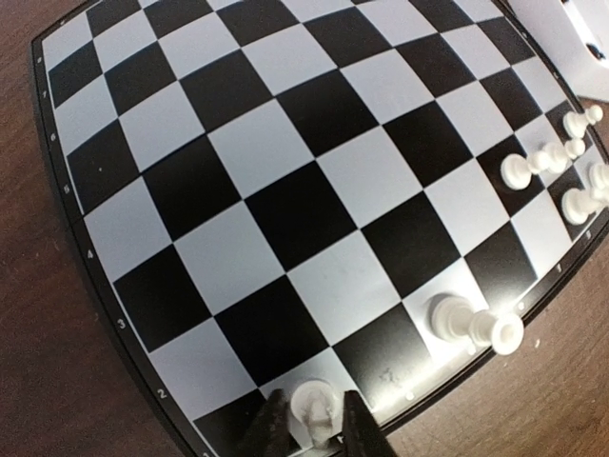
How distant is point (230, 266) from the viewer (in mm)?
114

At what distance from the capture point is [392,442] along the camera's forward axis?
125 millimetres

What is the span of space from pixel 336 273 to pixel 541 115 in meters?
0.14

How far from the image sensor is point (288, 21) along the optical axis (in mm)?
129

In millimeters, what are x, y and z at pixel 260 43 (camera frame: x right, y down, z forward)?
(-24, -88, 126)

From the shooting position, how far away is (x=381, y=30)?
132mm

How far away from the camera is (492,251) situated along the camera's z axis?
0.12 metres

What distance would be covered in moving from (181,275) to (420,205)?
9.6cm

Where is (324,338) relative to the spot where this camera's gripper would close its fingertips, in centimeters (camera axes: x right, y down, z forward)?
(0.3, -1.6, 2.0)

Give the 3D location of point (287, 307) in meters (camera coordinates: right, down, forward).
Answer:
(-0.009, 0.025, 0.114)

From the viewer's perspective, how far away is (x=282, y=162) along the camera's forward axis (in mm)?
120

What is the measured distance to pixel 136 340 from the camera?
0.11 m

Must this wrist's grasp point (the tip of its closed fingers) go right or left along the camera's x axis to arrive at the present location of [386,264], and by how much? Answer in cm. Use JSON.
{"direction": "right", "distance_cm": 2.7}

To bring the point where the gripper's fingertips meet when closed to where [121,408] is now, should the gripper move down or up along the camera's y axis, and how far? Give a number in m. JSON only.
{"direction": "down", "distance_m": 0.028}

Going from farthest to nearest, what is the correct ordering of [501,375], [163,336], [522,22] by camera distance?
[522,22], [501,375], [163,336]

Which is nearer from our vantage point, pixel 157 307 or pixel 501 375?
pixel 157 307

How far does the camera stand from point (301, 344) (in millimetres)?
113

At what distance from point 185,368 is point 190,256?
0.142ft

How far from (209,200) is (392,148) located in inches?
2.95

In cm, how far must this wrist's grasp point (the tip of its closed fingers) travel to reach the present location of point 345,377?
2.2

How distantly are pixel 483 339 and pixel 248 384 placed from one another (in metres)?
0.08

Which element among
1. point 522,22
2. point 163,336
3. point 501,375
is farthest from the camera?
point 522,22

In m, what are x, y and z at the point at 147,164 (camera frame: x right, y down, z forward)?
(-0.067, -0.030, 0.117)

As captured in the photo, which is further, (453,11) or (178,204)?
(453,11)

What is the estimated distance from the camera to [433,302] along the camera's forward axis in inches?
4.63

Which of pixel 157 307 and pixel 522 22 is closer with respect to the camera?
pixel 157 307

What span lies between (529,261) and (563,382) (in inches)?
3.45
